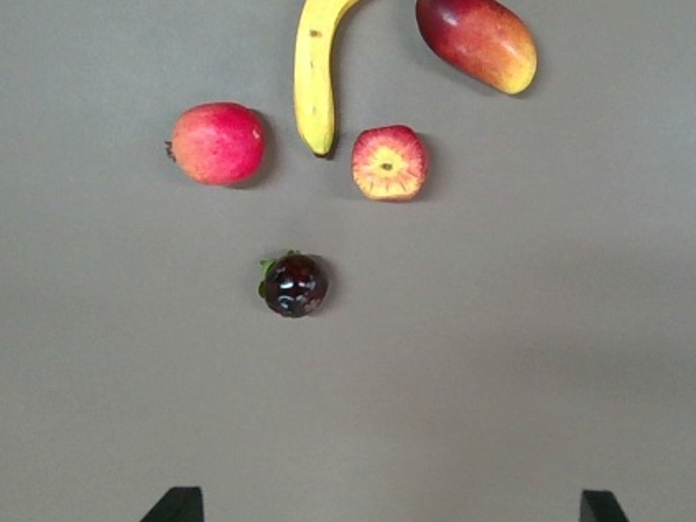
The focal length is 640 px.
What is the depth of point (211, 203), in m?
0.62
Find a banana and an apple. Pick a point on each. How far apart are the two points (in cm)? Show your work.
Banana: pixel (323, 45), depth ≈ 55.9 cm
Apple: pixel (389, 160), depth ≈ 55.0 cm
Difference across the image ≈ 11.9 cm
Depth difference = 55.9 − 55.0 = 0.9 cm
Straight-line distance = √(difference across the image² + depth difference²) = √(11.9² + 0.9²) = 11.9 cm
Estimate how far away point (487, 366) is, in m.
0.65
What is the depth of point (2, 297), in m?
0.64
